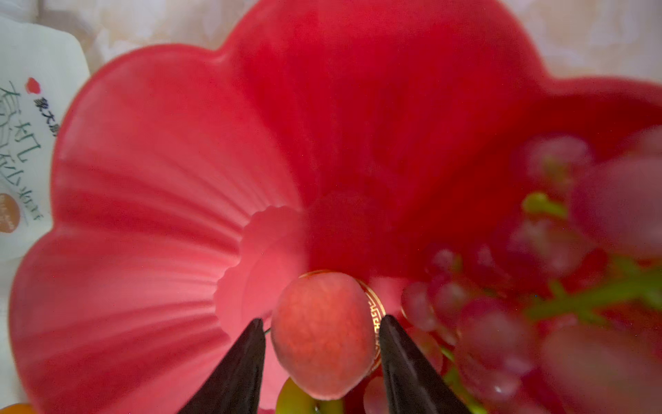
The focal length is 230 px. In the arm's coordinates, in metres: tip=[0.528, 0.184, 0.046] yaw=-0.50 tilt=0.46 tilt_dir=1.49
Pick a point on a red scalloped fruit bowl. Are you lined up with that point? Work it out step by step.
Red scalloped fruit bowl: pixel (161, 143)
Spot straight below the gripper: (319, 329)
Error right in the image ≈ -0.058 m
Error up in the image ≈ 0.069 m
Image right, in the arm's axes = (cos(yaw), sin(yaw)) = (cos(-0.50), sin(-0.50)) = (0.878, -0.479)
Image up, in the arm's axes = (-sin(yaw), cos(yaw)) = (0.479, 0.878)
Move = error right × image right + error up × image up = -0.058 × (0.878, -0.479) + 0.069 × (0.479, 0.878) = (-0.018, 0.088) m
Goal = tip + move = (0.528, 0.184) + (-0.018, 0.088) = (0.510, 0.272) m
Length of the move = √((-0.018)² + 0.088²) = 0.090 m
Lined up (within 0.02 m)? 0.090 ≥ 0.02, so no
